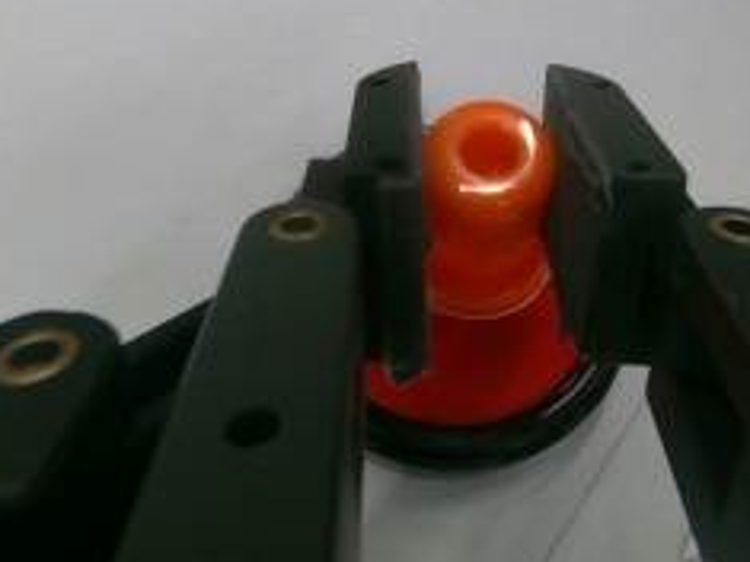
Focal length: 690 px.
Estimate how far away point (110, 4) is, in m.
0.170
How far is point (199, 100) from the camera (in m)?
0.157
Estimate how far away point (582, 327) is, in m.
0.085
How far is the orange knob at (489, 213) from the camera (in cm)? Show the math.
Physical size ≈ 3.2 cm
Edge pixels: (489, 103), (489, 317)
Size in pixels = 317 - 103 = 214 px
Distance = focal length * physical size / size in pixels = 690 * 3.2 / 214 = 10.3 cm
